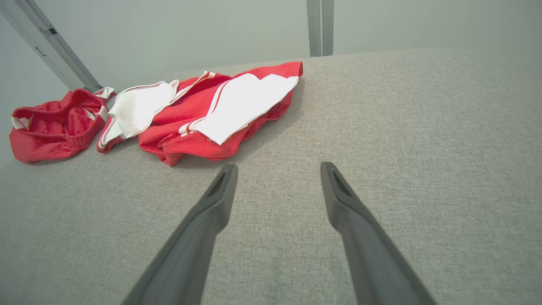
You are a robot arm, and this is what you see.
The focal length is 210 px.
**How far is the surface at (360, 161) from me, looking through this camera, in inches?**
8.5 in

**Find which of the surface at (382, 95) and the surface at (367, 43) lies farther from the camera.**
the surface at (367, 43)

**Is the surface at (137, 24) nearer the camera than the surface at (335, 121), or is it the reverse?**
the surface at (335, 121)

**Is the surface at (353, 245) out past 1 in from the camera? (Y/N)**
Y

**depth of the surface at (503, 73)
Answer in inches.**
10.7 in

